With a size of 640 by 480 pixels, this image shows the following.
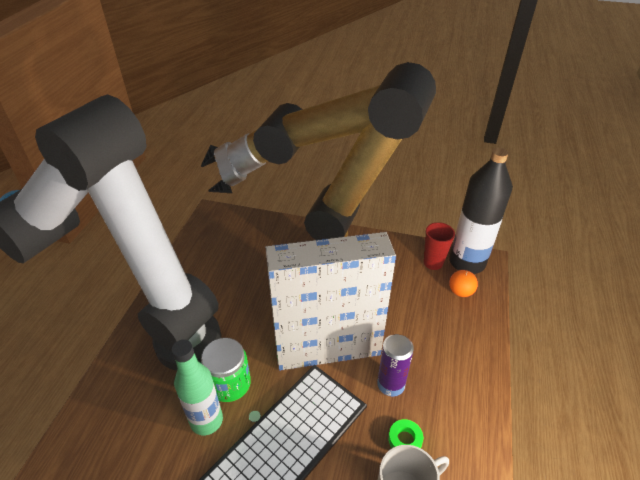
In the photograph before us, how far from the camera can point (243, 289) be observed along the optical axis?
1132 mm

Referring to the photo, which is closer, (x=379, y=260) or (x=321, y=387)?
(x=379, y=260)

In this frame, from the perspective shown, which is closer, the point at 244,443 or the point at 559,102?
the point at 244,443

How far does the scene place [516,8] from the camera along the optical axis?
4242 mm

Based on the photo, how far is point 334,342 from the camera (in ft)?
3.10

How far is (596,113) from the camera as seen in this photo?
117.41 inches

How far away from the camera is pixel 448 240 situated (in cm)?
110.0

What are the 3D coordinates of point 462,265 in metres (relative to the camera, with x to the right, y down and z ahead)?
(0.332, 0.059, 1.156)

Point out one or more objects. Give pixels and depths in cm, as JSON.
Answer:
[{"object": "bottle", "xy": [196, 390], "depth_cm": 78.9}, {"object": "box", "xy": [330, 298], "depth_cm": 85.2}]

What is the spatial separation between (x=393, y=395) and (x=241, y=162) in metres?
0.56

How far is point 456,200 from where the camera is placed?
2.39 metres

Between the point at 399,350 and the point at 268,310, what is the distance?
0.34 metres

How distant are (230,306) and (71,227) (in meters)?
0.37

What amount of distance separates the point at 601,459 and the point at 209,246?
1331 mm

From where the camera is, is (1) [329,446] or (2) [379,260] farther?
(1) [329,446]

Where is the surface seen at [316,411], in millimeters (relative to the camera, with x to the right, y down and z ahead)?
(-6, 312, 902)

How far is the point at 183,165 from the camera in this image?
2.60m

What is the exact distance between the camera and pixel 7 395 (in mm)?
1658
